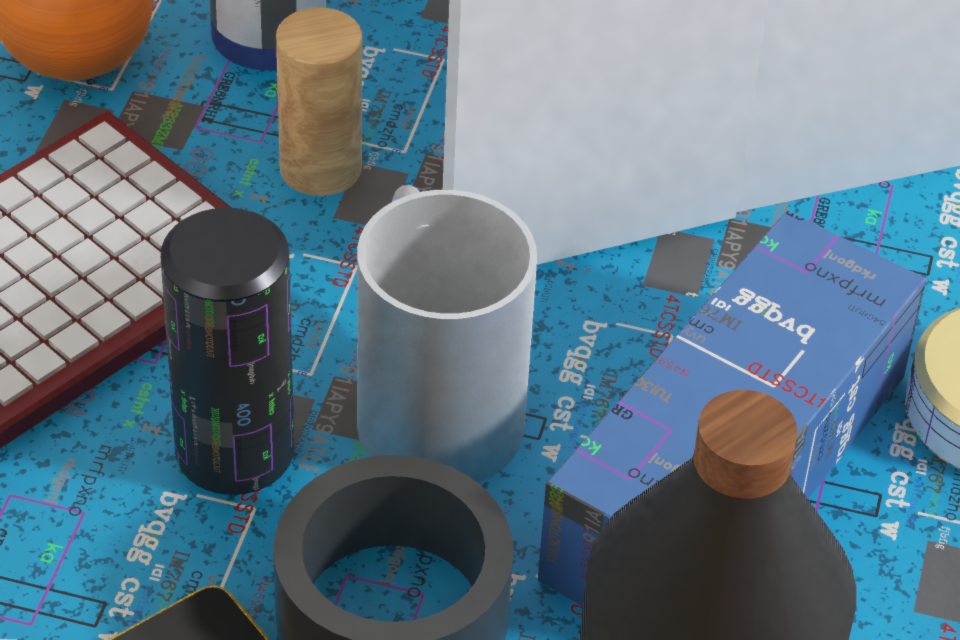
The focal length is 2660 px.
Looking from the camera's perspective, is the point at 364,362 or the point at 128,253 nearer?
the point at 364,362

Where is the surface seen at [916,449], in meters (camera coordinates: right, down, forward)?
(0.198, 0.059, 1.211)

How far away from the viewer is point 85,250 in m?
1.25

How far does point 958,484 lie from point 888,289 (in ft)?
0.31

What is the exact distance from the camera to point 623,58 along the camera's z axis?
119.6 centimetres

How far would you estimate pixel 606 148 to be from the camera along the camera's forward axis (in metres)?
1.24

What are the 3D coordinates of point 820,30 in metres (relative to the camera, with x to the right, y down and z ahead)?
(0.158, -0.134, 1.235)

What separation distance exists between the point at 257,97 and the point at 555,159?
198mm

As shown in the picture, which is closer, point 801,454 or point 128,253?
point 801,454

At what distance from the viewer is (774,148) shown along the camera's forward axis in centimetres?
128.5

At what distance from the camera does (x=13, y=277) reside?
1240 millimetres

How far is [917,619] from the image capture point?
3.760 ft

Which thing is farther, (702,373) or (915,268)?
(915,268)

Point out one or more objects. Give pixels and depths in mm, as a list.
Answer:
- mug (438, 359): 1122 mm

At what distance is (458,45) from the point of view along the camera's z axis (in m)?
1.16

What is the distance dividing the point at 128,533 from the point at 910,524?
1.132 ft

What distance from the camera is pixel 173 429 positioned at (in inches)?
46.25

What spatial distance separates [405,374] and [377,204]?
189mm
